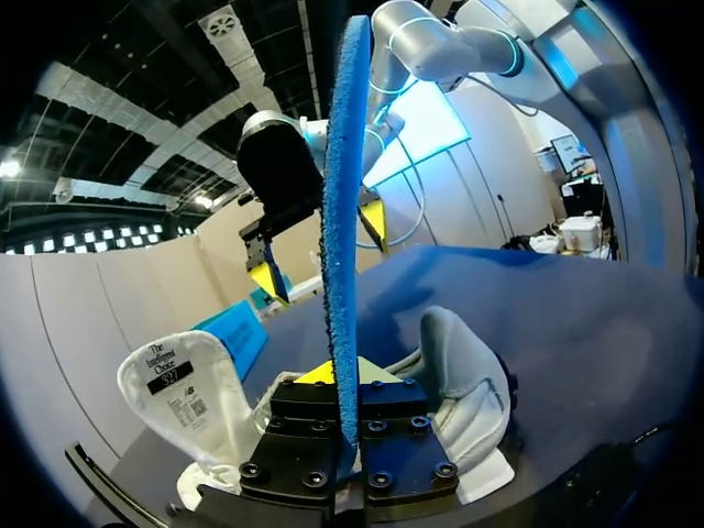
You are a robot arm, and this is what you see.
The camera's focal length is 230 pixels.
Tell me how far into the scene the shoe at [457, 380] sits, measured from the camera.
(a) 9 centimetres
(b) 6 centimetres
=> a
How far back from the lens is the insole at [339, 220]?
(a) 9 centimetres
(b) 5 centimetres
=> b
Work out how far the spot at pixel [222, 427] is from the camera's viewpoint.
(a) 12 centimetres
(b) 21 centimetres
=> a
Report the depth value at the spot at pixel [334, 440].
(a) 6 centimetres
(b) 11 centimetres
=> a
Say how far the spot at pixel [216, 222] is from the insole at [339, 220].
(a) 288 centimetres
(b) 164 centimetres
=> a
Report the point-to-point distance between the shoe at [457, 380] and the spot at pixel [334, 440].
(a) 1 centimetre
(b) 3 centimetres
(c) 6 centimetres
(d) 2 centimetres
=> c
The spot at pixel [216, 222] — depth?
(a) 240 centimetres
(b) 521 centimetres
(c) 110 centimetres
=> a
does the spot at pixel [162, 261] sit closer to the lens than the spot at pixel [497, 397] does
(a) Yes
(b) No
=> b
